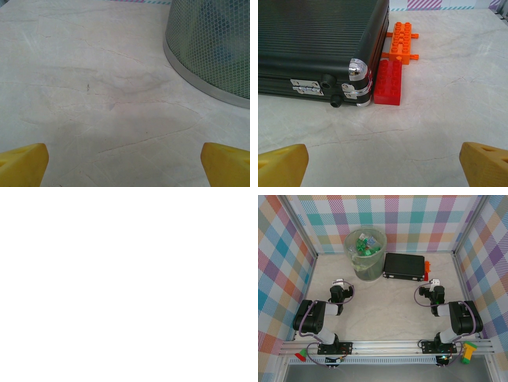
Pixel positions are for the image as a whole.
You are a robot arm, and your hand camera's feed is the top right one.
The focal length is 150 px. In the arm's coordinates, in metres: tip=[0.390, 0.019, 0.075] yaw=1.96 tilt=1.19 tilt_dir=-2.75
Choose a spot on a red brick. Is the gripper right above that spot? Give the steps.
Red brick: at (389, 81)
Spot straight below the gripper: (384, 177)
Gap right in the picture: about 0.007 m
Gap up in the picture: about 0.103 m
Picture right, in the arm's axes = (cos(yaw), sin(yaw)) = (cos(1.96), sin(1.96)) = (-0.379, 0.925)
Picture up, in the arm's axes = (-sin(yaw), cos(yaw)) = (-0.925, -0.379)
Move = gap right * picture right + gap up * picture up = 0.007 * (-0.379, 0.925) + 0.103 * (-0.925, -0.379) = (-0.098, -0.033) m
Target = tip + move = (0.390, 0.019) + (-0.098, -0.033) = (0.292, -0.014) m
Distance to move = sqrt((-0.098)^2 + (-0.033)^2) = 0.103 m
Lined up (within 0.02 m)? 0.103 >= 0.02, so no
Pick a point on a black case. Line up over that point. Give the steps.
Black case: at (316, 42)
Spot straight below the gripper: (384, 177)
Gap right in the picture: about -0.073 m
Gap up in the picture: about 0.120 m
Picture right, in the arm's axes = (cos(yaw), sin(yaw)) = (cos(1.96), sin(1.96)) = (-0.379, 0.925)
Picture up, in the arm's axes = (-sin(yaw), cos(yaw)) = (-0.925, -0.379)
Move = gap right * picture right + gap up * picture up = -0.073 * (-0.379, 0.925) + 0.120 * (-0.925, -0.379) = (-0.083, -0.113) m
Target = tip + move = (0.390, 0.019) + (-0.083, -0.113) = (0.307, -0.094) m
Distance to move = sqrt((-0.083)^2 + (-0.113)^2) = 0.140 m
Lined up already (within 0.02 m)? 0.140 >= 0.02, so no
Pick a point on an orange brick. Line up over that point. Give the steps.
Orange brick: at (402, 37)
Spot straight below the gripper: (384, 177)
Gap right in the picture: about 0.033 m
Gap up in the picture: about 0.206 m
Picture right, in the arm's axes = (cos(yaw), sin(yaw)) = (cos(1.96), sin(1.96)) = (-0.379, 0.925)
Picture up, in the arm's axes = (-sin(yaw), cos(yaw)) = (-0.925, -0.379)
Move = gap right * picture right + gap up * picture up = 0.033 * (-0.379, 0.925) + 0.206 * (-0.925, -0.379) = (-0.203, -0.048) m
Target = tip + move = (0.390, 0.019) + (-0.203, -0.048) = (0.187, -0.029) m
Distance to move = sqrt((-0.203)^2 + (-0.048)^2) = 0.209 m
Lined up already (within 0.02 m)? 0.209 >= 0.02, so no
